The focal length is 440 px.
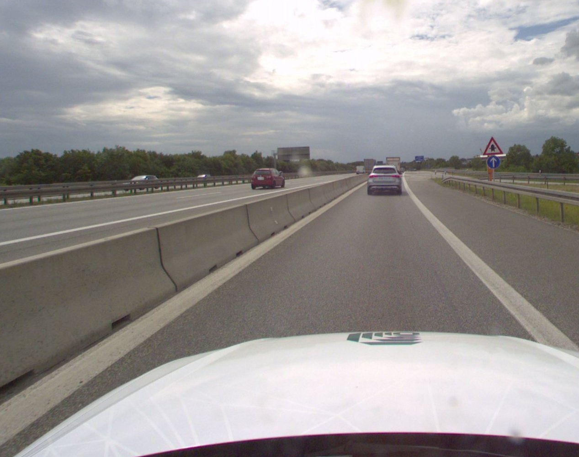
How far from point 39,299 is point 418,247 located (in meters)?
5.95

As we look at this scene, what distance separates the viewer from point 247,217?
9.42 meters

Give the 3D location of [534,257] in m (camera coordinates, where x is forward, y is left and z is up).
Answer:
(6.71, -3.98, -0.51)

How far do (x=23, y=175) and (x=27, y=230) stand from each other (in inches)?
3192

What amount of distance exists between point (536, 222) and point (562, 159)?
49806 mm

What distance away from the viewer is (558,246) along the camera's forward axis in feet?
24.5

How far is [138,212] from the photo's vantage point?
17672 mm

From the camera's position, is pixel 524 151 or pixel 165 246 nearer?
pixel 165 246

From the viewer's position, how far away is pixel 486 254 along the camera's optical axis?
7.06m

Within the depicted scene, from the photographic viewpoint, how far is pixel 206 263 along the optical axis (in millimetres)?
7082

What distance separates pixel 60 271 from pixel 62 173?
93.0 meters

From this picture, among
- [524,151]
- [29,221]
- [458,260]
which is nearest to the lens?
[458,260]

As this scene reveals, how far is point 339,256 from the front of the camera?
775 cm

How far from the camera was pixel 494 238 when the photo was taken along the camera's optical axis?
28.1ft

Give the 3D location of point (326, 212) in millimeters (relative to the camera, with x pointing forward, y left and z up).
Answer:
(15139, -1358, 535)

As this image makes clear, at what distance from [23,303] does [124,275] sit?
130cm

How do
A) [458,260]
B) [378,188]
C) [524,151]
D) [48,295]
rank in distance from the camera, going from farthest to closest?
[524,151] > [378,188] > [458,260] > [48,295]

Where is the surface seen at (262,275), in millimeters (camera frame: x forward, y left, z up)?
(6604, 309, -634)

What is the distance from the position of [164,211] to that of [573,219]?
14.0 meters

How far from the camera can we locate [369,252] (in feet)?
25.8

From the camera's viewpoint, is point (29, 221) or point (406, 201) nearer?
point (29, 221)

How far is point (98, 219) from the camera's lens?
51.5ft

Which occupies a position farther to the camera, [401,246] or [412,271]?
[401,246]
